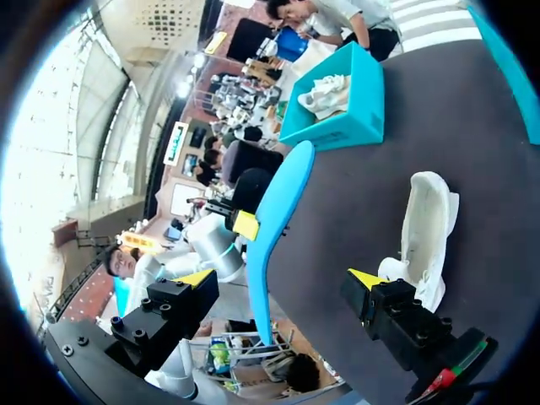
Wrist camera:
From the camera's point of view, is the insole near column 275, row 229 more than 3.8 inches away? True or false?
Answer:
True
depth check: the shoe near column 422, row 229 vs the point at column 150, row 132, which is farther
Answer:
The point at column 150, row 132
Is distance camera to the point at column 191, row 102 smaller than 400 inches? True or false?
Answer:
True
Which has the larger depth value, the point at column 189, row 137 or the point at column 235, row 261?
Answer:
The point at column 189, row 137
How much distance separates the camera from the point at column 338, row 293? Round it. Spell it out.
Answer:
Seventeen inches
